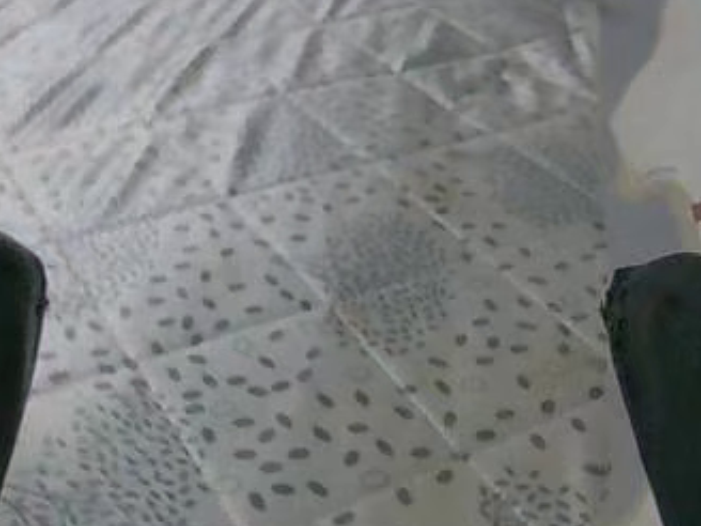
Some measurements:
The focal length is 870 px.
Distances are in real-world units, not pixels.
d(the point at x=539, y=212, the point at x=456, y=480):
20.3 cm
the point at x=78, y=313 camera range:
39.3 cm
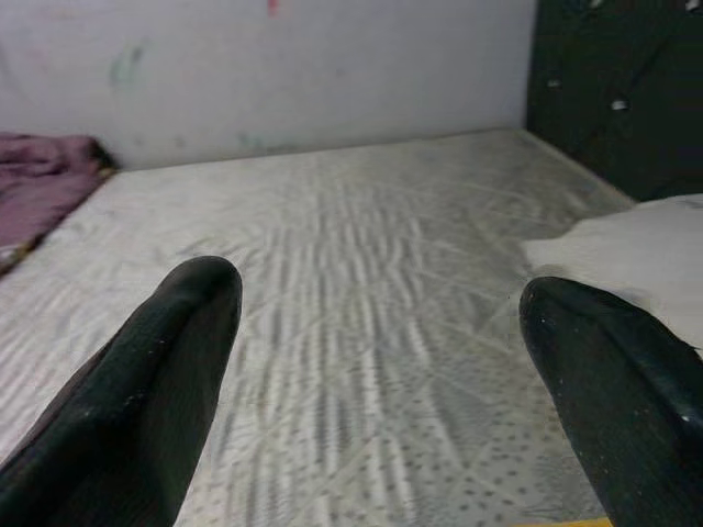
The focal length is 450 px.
d(the point at x=435, y=500, the point at x=333, y=461):
11.1 cm
the point at x=333, y=461 camera range:
47.2 cm
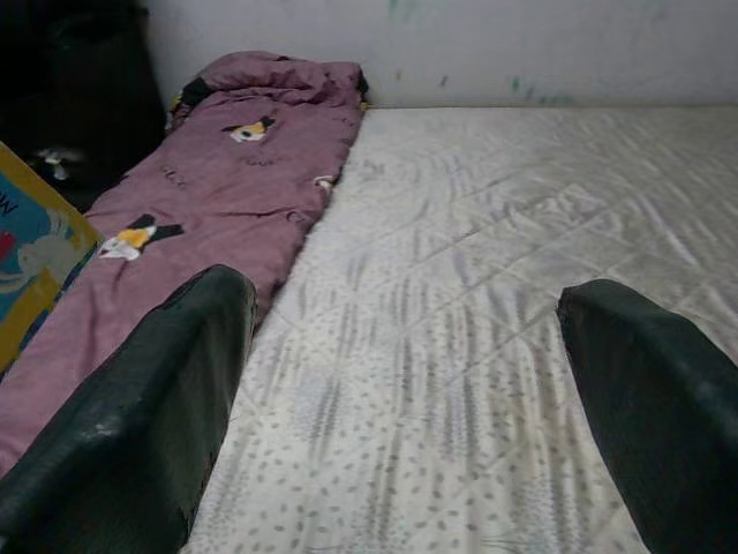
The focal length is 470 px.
d(the point at x=239, y=182, the point at x=687, y=152):
89.4 cm
the point at x=453, y=341 camera range:
56.1 cm
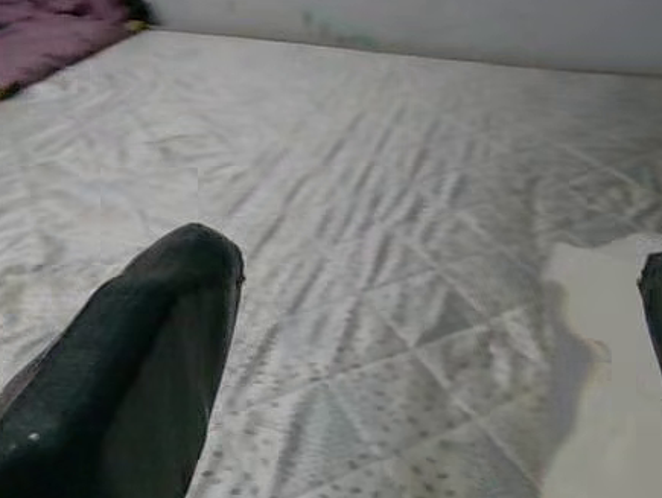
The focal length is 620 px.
d(the point at x=499, y=277, the point at x=114, y=137):
64.3 cm
the point at x=98, y=51 camera range:
134.8 cm
